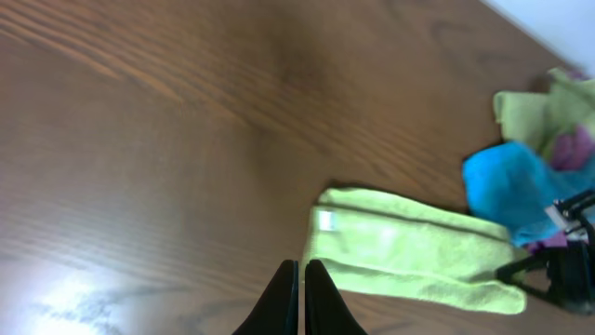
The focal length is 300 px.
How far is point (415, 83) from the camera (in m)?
0.44
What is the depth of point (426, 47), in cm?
44.9
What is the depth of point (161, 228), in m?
0.30
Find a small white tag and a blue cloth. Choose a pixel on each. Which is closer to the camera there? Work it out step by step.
Small white tag: at (325, 214), depth ≈ 37.3 cm
Blue cloth: at (513, 184), depth ≈ 47.0 cm
Depths: 37.3 < 47.0
Closer to the camera: small white tag
